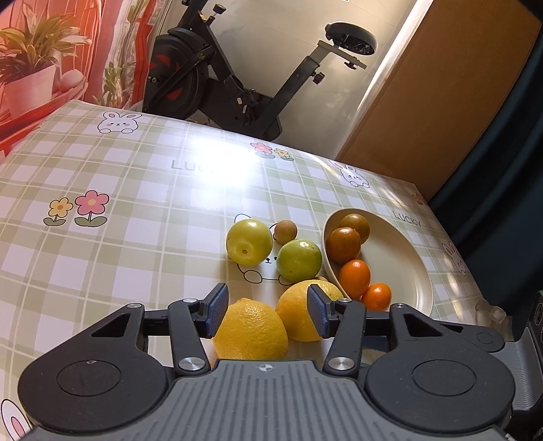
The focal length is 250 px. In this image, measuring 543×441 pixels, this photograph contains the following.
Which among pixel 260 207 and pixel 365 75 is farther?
pixel 365 75

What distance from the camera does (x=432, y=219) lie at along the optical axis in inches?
20.62

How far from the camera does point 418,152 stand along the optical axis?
0.582m

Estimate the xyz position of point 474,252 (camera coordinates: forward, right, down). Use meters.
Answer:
(0.477, 0.522, 0.059)

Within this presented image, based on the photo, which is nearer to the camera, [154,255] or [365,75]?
[154,255]

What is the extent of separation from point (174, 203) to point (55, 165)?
17.7 cm

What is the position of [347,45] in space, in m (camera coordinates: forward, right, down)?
(0.697, 0.286, -0.652)

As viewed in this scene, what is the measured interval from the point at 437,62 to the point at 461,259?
0.483 meters

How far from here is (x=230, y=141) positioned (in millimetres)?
404

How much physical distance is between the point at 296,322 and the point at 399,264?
0.234 metres

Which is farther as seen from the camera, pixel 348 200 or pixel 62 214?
pixel 348 200

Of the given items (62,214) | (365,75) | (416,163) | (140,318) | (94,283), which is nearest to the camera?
(140,318)

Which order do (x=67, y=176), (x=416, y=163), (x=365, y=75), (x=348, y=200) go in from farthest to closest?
(x=365, y=75) → (x=416, y=163) → (x=348, y=200) → (x=67, y=176)

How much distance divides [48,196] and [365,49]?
956 millimetres

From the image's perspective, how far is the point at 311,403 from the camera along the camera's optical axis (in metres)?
0.043

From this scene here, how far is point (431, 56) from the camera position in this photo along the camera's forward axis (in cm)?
41.1

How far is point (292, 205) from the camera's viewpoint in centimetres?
34.8

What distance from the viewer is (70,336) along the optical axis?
5.53 inches

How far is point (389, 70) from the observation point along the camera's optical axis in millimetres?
500

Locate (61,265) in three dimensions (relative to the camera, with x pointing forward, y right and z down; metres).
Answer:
(0.172, -0.183, 0.032)

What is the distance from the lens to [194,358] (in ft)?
0.200

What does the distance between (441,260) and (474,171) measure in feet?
1.086

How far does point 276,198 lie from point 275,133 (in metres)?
0.789
